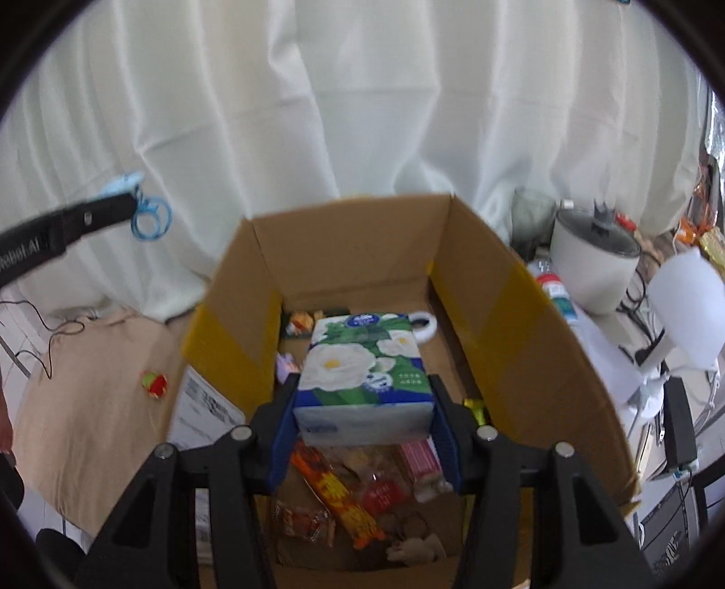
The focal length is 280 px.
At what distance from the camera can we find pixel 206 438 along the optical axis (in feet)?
0.497

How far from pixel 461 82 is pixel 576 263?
310 millimetres

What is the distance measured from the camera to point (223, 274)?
0.229 m

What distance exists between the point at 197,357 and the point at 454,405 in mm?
169

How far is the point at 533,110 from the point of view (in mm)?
278

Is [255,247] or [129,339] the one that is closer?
[255,247]

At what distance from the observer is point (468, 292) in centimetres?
27.3

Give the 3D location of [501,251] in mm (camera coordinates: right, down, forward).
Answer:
(119, -50, 215)

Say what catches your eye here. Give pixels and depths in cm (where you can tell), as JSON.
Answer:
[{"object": "white cooker", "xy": [594, 263], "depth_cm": 29.8}, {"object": "red-green toy", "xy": [154, 384], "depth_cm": 30.4}, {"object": "beige cloth", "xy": [91, 385]}, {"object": "open cardboard box", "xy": [535, 326], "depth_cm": 17.4}, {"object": "flowered tissue box", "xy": [363, 376], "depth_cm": 10.8}]

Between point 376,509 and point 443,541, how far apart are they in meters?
0.072

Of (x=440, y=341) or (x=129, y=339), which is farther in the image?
(x=129, y=339)

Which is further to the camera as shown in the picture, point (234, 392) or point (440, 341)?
point (440, 341)

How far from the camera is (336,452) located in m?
0.250

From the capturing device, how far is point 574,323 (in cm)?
27.9

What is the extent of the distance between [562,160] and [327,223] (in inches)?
18.45

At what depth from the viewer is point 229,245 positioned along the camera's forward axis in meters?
0.248

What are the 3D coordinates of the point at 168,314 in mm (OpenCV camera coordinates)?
(-366, 10, 430)

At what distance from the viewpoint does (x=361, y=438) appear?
103 mm
